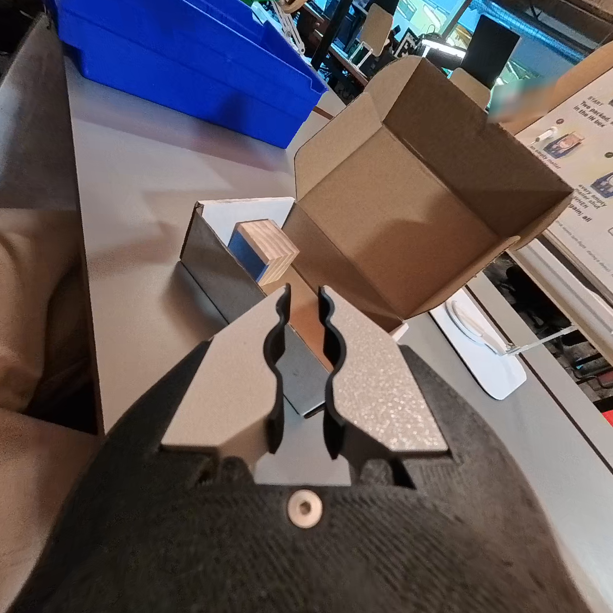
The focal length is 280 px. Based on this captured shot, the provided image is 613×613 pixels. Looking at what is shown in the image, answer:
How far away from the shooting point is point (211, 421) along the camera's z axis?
0.223ft

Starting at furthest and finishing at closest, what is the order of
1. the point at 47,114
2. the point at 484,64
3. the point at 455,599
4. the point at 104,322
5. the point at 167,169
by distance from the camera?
1. the point at 484,64
2. the point at 47,114
3. the point at 167,169
4. the point at 104,322
5. the point at 455,599

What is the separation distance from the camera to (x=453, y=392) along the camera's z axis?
7.6cm

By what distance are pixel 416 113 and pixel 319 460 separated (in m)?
0.28

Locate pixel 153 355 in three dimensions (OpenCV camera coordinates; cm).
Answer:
(-9.1, 3.0, 16.8)

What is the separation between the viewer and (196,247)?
0.20 metres

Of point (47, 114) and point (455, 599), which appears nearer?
point (455, 599)

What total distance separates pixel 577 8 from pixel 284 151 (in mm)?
8268

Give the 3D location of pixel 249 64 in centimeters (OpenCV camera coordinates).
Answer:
(-6.8, -28.4, 34.1)

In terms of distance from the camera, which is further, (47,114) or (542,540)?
(47,114)

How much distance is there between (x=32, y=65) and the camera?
50.3 centimetres

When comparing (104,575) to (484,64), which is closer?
(104,575)

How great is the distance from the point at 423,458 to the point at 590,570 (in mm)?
375

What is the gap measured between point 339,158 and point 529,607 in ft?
0.91

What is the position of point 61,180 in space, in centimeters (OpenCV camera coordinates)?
(-55.2, -28.3, 64.3)

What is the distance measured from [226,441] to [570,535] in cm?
39.9

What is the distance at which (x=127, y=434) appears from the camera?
0.213 ft

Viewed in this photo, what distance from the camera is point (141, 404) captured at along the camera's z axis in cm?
7.2

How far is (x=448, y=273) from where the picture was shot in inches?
9.29

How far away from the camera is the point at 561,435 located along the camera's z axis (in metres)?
0.39

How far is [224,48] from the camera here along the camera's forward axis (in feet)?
1.04

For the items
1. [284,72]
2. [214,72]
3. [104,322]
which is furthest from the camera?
[284,72]

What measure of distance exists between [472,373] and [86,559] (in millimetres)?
404
